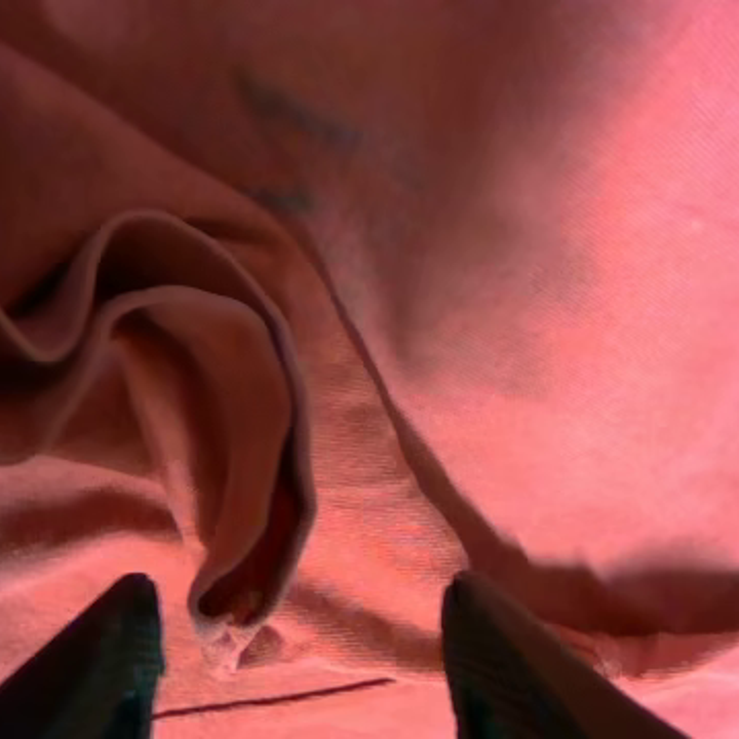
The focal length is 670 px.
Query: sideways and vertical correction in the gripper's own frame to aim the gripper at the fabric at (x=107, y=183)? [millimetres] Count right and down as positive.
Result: [-26, -55]
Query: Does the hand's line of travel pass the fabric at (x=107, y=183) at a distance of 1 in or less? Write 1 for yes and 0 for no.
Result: 0
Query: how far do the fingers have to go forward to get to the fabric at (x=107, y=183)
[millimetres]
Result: 24
